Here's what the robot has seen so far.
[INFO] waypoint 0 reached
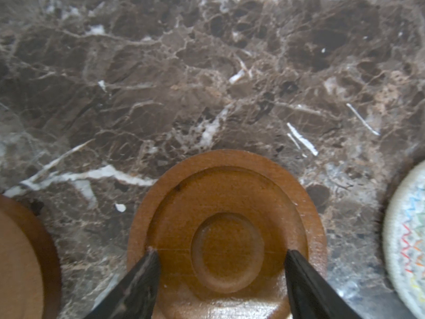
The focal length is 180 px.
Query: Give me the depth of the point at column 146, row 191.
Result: around 4 in
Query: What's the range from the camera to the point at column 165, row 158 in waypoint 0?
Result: around 4 in
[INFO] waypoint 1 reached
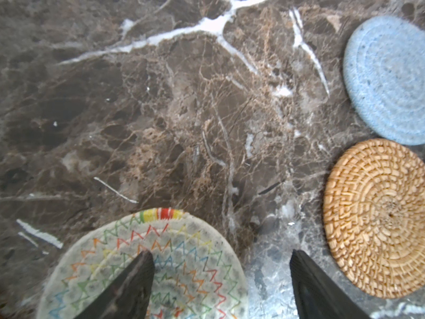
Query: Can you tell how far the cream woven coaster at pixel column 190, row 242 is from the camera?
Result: around 4 in
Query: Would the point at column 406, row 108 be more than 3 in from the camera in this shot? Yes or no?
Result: yes
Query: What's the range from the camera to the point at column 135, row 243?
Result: around 4 in
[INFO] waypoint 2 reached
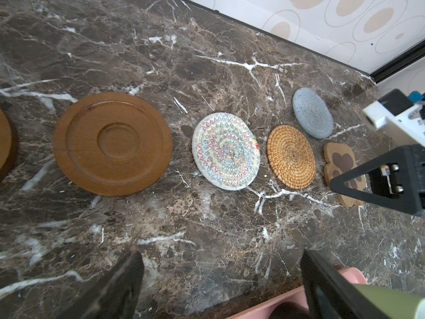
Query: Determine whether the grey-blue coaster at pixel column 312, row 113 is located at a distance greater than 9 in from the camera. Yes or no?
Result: yes
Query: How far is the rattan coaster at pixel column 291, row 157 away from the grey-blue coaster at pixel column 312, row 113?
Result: around 5 in
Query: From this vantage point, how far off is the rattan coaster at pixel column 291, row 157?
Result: around 12 in
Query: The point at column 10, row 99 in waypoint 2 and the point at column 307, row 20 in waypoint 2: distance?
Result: around 21 in
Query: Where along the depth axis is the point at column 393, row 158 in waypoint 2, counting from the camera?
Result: around 7 in
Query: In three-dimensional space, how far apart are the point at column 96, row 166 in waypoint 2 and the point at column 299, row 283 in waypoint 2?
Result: around 11 in
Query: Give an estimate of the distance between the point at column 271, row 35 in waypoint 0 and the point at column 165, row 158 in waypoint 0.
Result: around 4 in
